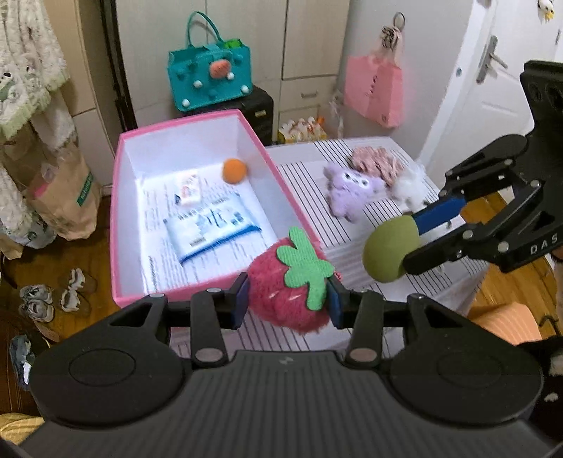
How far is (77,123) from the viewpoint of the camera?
86.0 cm

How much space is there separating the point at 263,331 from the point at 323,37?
1.273m

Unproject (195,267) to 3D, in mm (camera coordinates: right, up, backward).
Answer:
(-118, -68, -333)

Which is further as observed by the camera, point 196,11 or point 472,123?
point 472,123

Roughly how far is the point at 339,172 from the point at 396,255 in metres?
0.291

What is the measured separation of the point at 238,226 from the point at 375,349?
31.2 centimetres

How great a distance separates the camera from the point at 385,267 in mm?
172

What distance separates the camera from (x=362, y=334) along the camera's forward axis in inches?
2.81

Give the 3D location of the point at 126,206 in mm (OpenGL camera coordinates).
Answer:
(-213, 15, -308)

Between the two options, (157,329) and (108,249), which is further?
(108,249)

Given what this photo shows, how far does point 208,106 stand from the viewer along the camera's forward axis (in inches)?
34.64

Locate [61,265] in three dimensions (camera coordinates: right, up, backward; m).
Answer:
(-1.096, -0.236, -0.930)

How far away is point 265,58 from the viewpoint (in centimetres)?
101.8

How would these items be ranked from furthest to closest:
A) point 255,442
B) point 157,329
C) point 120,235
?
point 120,235 → point 157,329 → point 255,442

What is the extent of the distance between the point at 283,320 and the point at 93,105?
1.233m

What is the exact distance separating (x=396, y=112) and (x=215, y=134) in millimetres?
835

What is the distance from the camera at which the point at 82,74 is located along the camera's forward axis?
2.373ft

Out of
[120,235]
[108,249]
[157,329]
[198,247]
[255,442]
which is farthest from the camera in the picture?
[108,249]

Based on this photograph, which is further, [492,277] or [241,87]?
[492,277]

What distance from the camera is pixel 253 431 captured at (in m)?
0.035

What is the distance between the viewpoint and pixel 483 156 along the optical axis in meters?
0.178

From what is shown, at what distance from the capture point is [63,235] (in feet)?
2.660

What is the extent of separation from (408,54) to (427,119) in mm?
277
